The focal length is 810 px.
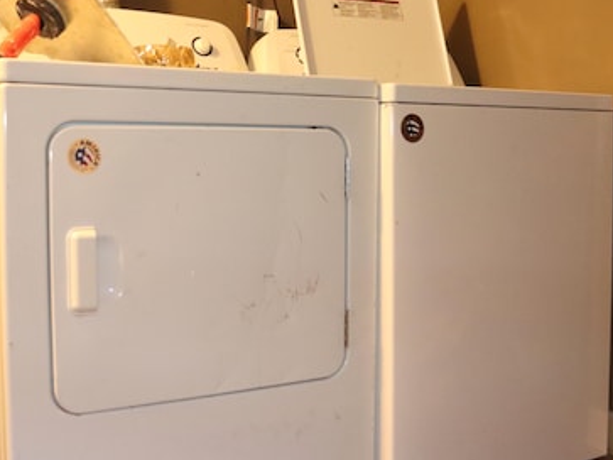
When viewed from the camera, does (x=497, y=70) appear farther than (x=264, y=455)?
Yes

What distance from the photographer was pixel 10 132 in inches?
49.1

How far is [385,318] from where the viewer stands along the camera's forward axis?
5.20 feet

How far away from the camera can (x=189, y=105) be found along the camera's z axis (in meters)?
1.38

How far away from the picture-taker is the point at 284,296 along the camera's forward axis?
4.88 feet

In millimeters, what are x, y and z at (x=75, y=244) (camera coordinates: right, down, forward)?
(-367, 22, 1302)

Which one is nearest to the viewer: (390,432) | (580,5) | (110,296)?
(110,296)

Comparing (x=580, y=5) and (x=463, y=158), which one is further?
(x=580, y=5)

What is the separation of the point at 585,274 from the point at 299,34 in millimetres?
860

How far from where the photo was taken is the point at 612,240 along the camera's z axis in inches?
75.6

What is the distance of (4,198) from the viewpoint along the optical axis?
1.26 meters

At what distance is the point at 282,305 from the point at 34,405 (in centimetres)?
45

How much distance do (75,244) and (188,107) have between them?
0.97ft

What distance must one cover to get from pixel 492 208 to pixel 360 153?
1.13 feet

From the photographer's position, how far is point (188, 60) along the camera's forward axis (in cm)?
175

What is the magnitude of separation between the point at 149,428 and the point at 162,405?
0.14 ft

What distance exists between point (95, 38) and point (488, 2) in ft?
4.03

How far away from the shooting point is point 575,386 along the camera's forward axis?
6.08ft

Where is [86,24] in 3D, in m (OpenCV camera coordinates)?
(-0.39, -0.36, 1.43)

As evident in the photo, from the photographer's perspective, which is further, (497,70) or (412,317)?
(497,70)

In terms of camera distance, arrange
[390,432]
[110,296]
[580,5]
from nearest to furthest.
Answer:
1. [110,296]
2. [390,432]
3. [580,5]

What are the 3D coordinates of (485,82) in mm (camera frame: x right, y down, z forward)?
(508, -419, 2272)

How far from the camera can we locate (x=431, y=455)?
5.42 ft
